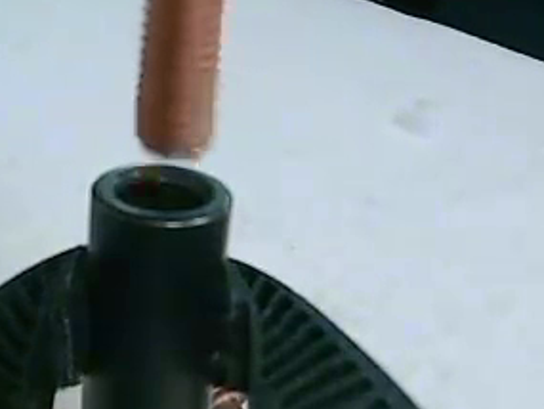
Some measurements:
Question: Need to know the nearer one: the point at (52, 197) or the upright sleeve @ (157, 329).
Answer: upright sleeve @ (157, 329)

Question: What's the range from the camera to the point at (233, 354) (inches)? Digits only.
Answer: 4.9

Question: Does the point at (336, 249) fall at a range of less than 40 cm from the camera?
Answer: Yes.

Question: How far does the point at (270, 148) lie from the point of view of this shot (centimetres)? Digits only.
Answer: 34.1

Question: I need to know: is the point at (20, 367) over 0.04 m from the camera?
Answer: Yes.

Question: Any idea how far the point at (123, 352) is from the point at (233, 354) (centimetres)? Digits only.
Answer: 1.6

